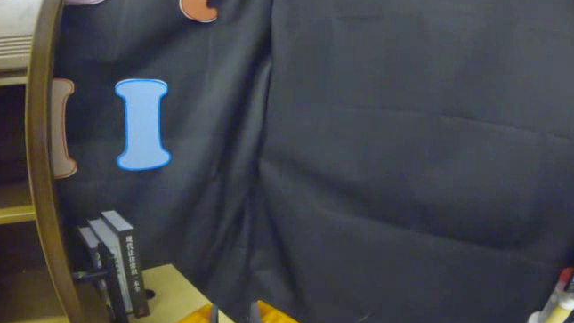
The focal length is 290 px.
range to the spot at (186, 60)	70 centimetres.
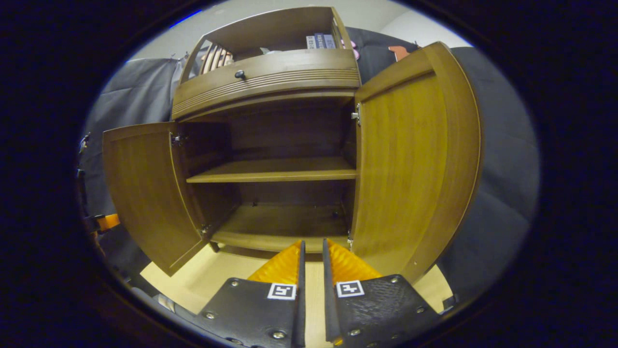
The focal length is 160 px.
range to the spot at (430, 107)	8 centimetres.
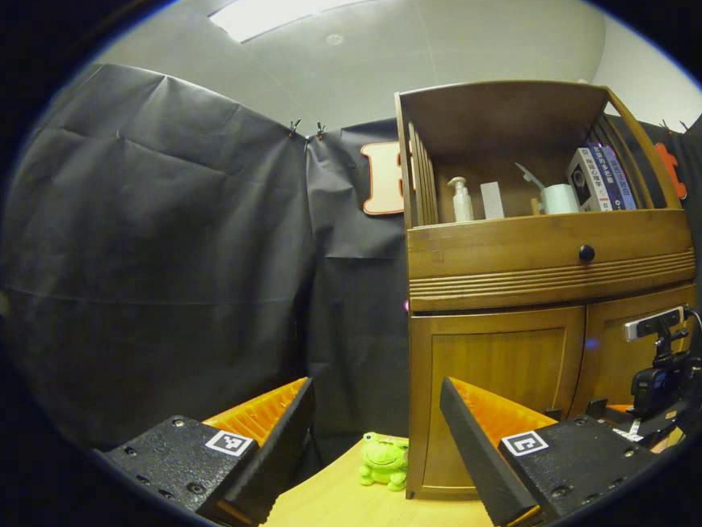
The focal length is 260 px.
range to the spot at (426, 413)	36 centimetres.
